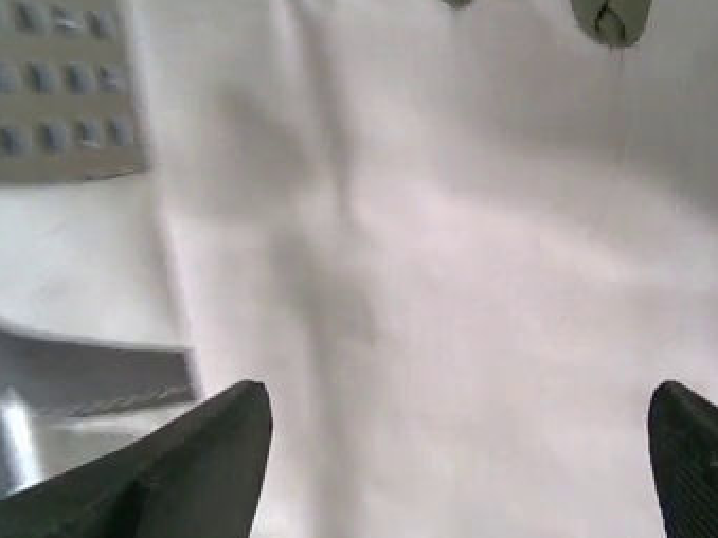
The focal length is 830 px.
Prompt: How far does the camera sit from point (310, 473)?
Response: Depth: 0.205 meters.

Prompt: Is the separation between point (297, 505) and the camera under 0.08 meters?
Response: No

